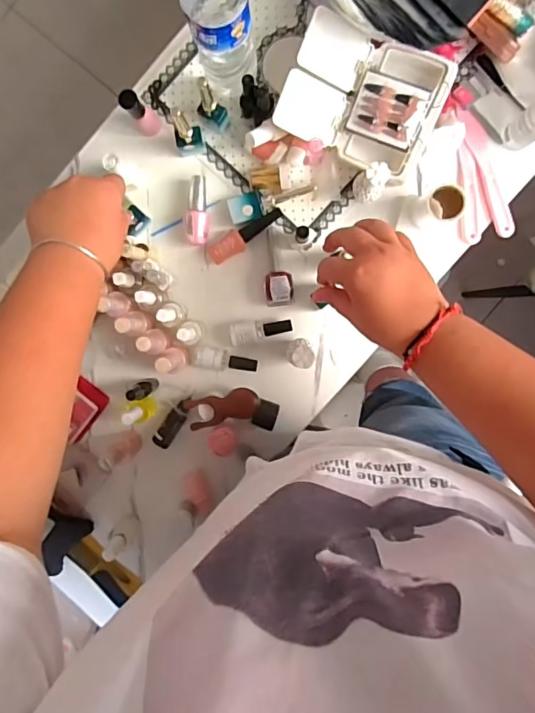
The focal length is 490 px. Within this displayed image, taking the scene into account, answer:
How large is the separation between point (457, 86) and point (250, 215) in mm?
289

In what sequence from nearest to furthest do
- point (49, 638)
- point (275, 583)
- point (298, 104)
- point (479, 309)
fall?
point (275, 583) → point (49, 638) → point (298, 104) → point (479, 309)

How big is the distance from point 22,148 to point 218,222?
1.286 metres

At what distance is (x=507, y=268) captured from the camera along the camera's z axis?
1304 mm

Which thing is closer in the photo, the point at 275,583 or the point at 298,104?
the point at 275,583

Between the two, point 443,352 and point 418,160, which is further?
point 418,160

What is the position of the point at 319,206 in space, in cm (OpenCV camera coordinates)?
(6.3, -18.6, 59.6)

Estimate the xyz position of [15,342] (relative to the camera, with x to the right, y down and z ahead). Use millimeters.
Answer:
(-184, -11, 352)

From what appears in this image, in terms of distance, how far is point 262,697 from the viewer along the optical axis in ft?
0.648

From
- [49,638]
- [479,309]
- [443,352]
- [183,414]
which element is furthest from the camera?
[479,309]

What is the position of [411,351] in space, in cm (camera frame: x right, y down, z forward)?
(12.2, -0.6, 42.5)

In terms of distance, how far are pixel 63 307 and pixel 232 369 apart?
0.264 metres

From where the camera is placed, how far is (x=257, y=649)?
21.3 centimetres

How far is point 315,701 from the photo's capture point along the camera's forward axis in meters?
0.196

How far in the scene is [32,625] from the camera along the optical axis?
280 millimetres

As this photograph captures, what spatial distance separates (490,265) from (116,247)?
1.133 meters

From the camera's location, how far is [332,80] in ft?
1.760

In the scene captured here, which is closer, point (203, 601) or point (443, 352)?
point (203, 601)

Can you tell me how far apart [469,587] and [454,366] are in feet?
0.688

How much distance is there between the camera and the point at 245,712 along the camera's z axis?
7.59 inches

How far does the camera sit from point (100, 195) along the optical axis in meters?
0.434

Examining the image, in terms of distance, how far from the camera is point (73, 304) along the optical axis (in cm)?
38.4

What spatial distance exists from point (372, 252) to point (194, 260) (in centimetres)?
25.2
